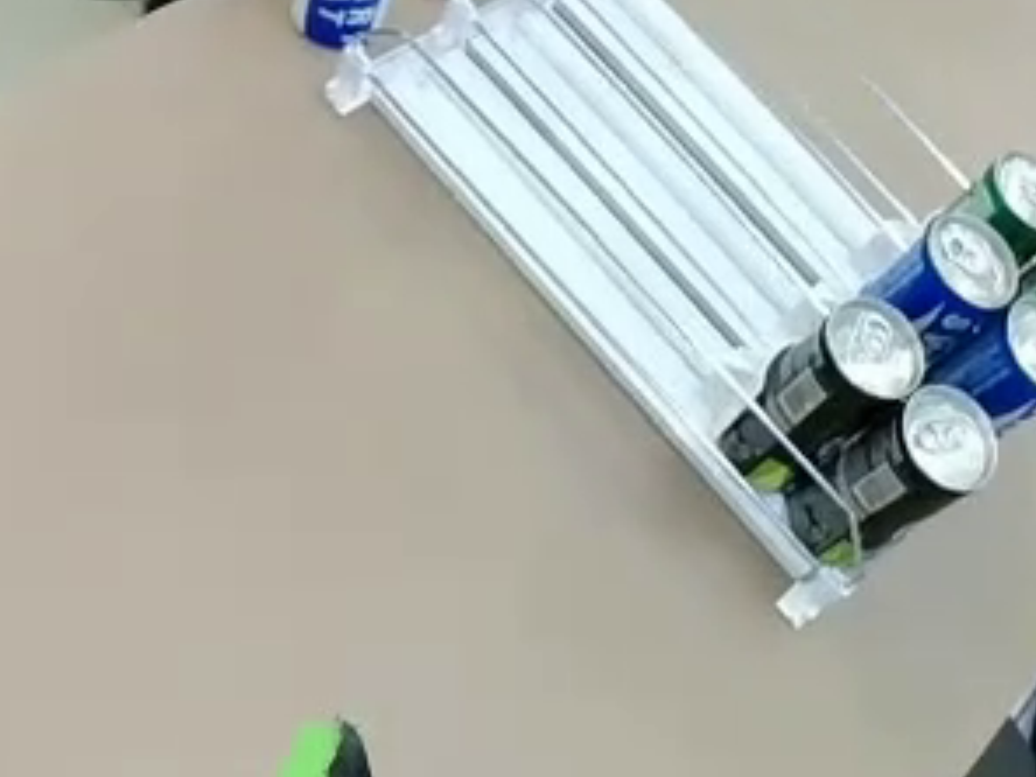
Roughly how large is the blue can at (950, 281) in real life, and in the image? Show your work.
True span: about 5.4 cm
Edge pixels: (914, 245), (993, 324)
Span in pixels = sqrt((993 - 914)^2 + (324 - 245)^2) = 112 px
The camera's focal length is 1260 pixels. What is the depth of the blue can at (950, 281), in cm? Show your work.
Depth = focal length * true span / span in pixels = 1260 * 5.4 / 112 = 60.8 cm
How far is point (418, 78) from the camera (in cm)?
68.5
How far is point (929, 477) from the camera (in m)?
0.556
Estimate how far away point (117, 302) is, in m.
0.570
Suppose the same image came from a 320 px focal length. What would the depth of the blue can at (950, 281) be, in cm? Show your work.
Depth = focal length * true span / span in pixels = 320 * 5.4 / 112 = 15.4 cm
